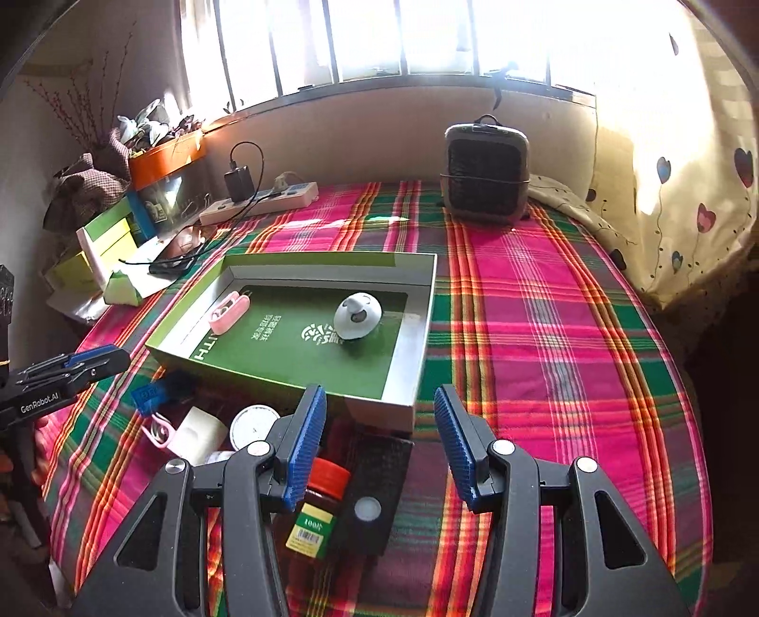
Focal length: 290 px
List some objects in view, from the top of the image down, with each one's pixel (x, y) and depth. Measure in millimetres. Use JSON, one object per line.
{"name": "orange planter", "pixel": [159, 162], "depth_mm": 445}
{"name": "black portable speaker", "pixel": [486, 178], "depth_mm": 324}
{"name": "black power adapter", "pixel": [240, 186], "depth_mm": 483}
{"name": "white power strip", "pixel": [299, 196], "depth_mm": 467}
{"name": "blue plastic object", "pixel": [143, 219], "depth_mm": 521}
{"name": "white round device", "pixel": [359, 313], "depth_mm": 225}
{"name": "pink plastic clip", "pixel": [222, 318], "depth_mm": 248}
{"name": "green cardboard box", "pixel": [287, 341], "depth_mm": 239}
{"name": "blue plastic object", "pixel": [177, 385], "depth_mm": 198}
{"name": "white round lid", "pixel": [254, 423], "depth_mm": 152}
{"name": "pink plastic clip", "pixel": [160, 432], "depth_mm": 165}
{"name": "white charger", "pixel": [200, 434], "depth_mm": 159}
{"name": "blue plastic object", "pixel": [306, 444], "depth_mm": 86}
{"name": "blue plastic object", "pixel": [462, 463], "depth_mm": 77}
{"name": "red lidded jar", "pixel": [307, 532], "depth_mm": 107}

